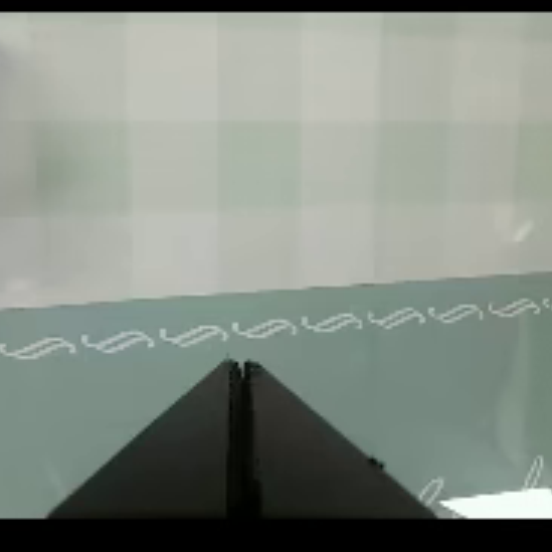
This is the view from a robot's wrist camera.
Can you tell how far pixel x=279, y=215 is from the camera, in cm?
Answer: Approximately 33 cm.
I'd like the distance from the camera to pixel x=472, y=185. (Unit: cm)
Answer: Approximately 36 cm.
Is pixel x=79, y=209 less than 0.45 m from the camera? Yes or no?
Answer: Yes.
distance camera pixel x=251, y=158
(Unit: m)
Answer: Approximately 0.32 m.
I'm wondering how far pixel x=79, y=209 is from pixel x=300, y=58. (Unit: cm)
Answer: Approximately 12 cm.
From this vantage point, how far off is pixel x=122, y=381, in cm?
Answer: Approximately 32 cm.
